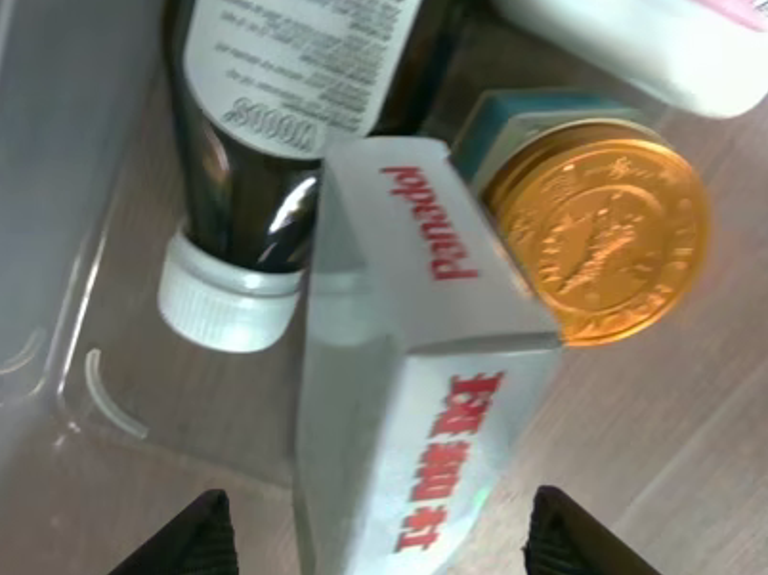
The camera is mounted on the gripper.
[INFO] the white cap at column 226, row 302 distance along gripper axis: 4.4 cm.
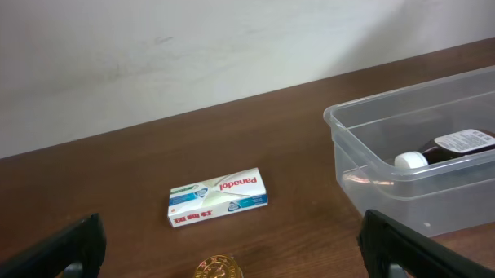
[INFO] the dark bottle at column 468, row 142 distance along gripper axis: 19.5 cm.
